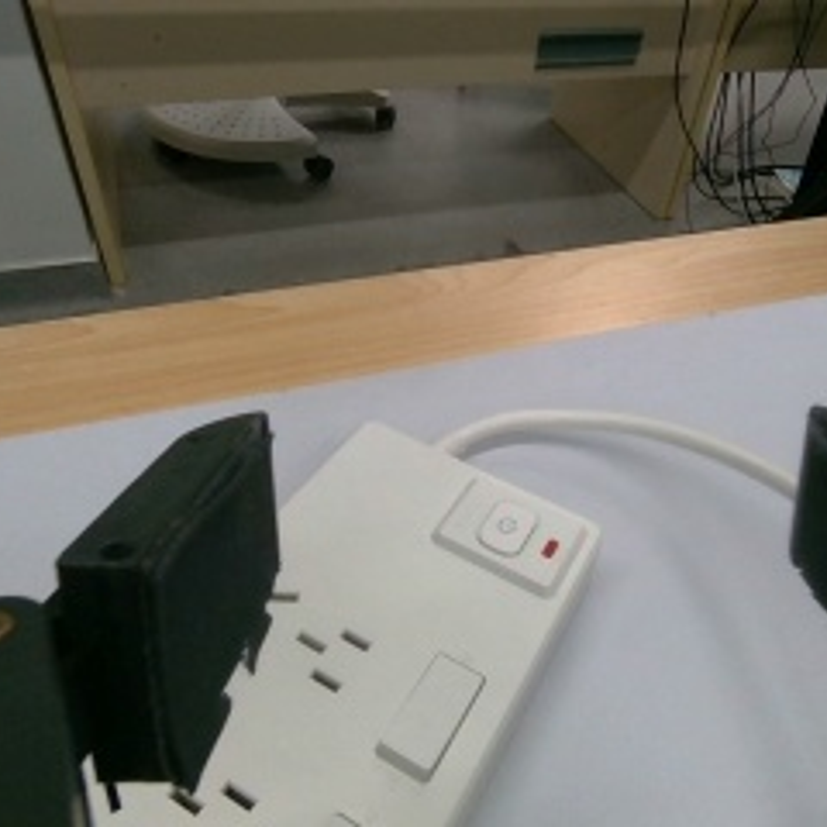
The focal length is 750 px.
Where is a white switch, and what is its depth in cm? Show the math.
Location: (422, 732)
Edges: (400, 765), (461, 665)
Span in pixels = sqrt((461 - 400)^2 + (765 - 665)^2) = 117 px
Actual span ≈ 2.8 cm
Depth = focal length * actual span / span in pixels = 750 * 2.8 / 117 = 17.9 cm
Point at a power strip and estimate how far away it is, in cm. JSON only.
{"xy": [435, 559], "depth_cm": 21.1}
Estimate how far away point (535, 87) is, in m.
2.237
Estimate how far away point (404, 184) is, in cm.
173.4
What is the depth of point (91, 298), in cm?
130.2
